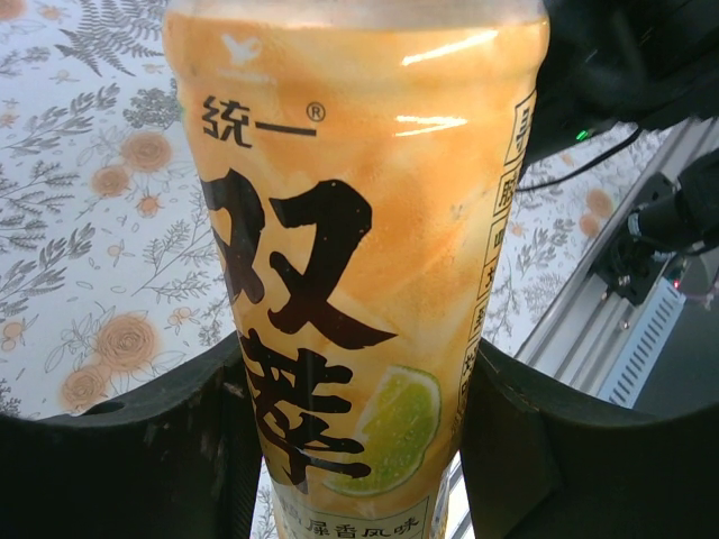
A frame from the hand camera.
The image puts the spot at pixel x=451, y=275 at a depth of 2.7in.
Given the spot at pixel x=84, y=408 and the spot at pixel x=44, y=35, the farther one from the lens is the spot at pixel x=44, y=35.
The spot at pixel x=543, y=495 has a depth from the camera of 2.7in.
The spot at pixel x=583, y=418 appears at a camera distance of 2.8in.
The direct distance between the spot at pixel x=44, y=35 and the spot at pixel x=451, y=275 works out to 19.7in.
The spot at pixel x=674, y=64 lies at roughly 6.9in from the camera.
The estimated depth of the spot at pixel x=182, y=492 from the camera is 2.9in.
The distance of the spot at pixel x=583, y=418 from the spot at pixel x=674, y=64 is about 6.9in.
